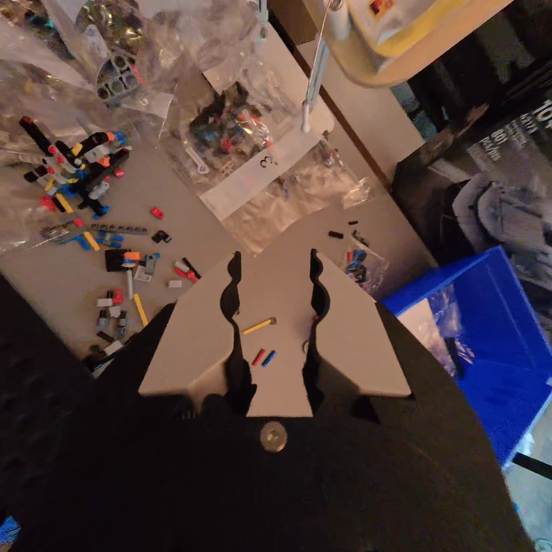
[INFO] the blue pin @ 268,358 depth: 0.295 m.
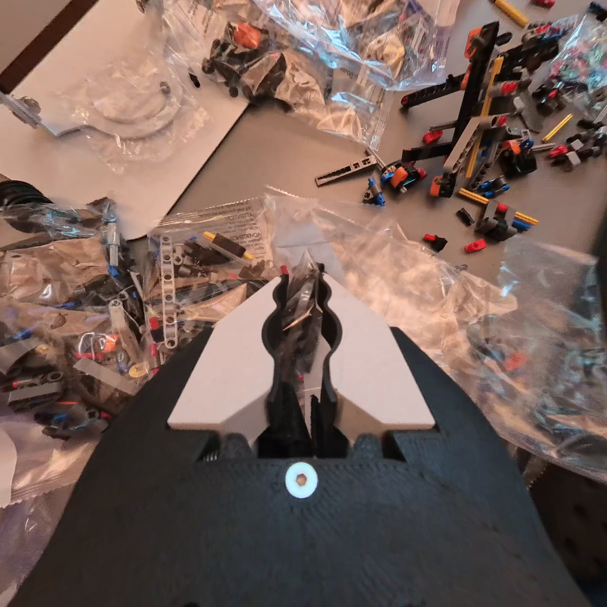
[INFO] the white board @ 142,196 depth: 0.206 m.
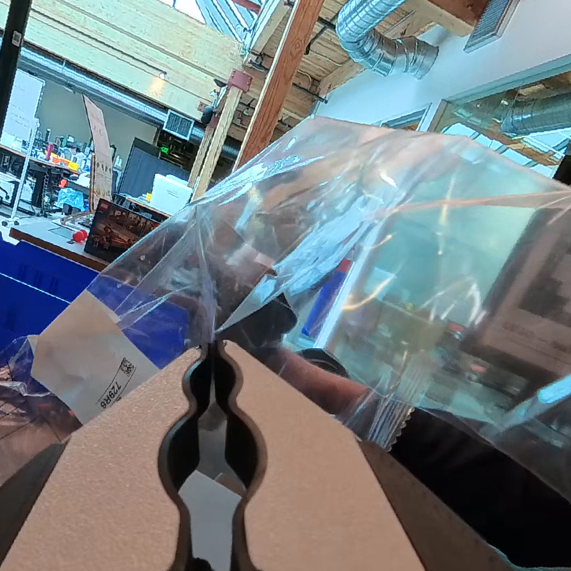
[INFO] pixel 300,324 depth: 0.169 m.
